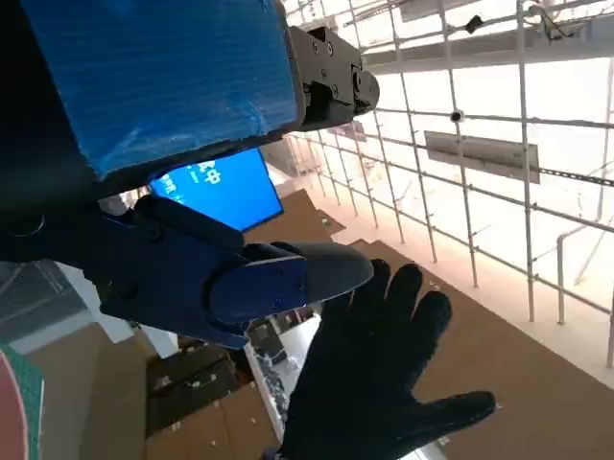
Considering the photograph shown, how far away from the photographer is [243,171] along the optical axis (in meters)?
1.34

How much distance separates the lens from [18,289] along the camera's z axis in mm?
1148

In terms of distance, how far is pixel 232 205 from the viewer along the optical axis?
1.35m

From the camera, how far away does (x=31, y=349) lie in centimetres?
116.9

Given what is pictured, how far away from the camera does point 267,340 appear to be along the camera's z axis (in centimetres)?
305.2

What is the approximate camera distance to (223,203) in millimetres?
1340

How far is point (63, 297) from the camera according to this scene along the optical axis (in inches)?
47.23

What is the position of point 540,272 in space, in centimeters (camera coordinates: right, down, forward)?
(190.7, 32.7, 303.0)

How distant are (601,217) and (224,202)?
2.51 m

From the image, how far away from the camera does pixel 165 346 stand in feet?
3.58

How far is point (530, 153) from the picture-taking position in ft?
8.78

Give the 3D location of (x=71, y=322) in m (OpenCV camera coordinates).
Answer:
(-0.755, 0.291, 1.202)

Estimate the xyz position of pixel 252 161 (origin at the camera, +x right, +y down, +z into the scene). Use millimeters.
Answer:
(-190, -254, 1349)
